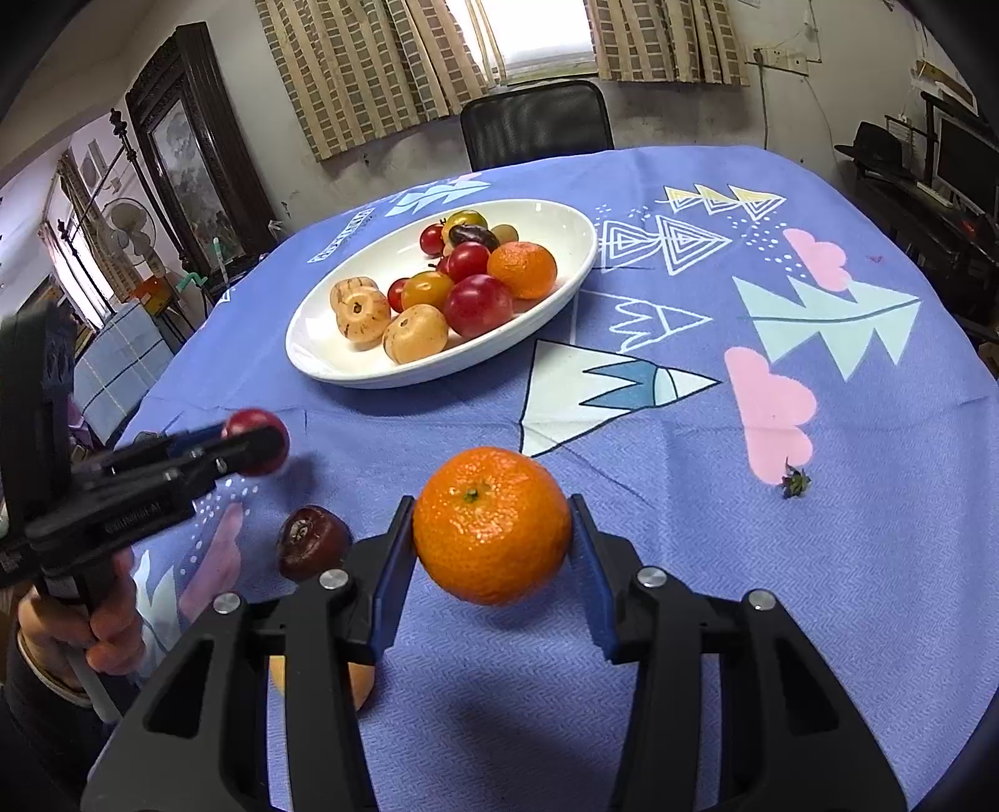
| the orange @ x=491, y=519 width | 0.043 m |
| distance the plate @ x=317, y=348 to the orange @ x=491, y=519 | 0.244 m |
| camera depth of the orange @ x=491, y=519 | 0.092 m |
